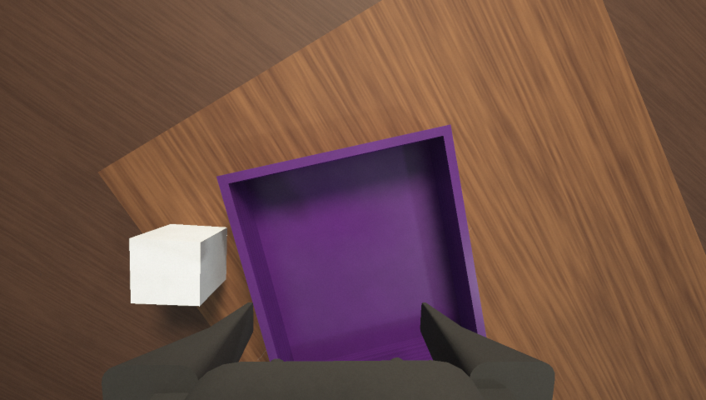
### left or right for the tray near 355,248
right

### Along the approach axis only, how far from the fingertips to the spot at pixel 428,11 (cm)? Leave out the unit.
8.1

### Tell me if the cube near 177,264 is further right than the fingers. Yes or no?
no

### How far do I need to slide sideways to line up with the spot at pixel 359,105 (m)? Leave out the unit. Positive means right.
+0.015

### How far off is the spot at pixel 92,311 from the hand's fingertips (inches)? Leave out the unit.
8.1

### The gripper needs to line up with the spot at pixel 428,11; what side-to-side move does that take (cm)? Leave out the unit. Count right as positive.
+6.5

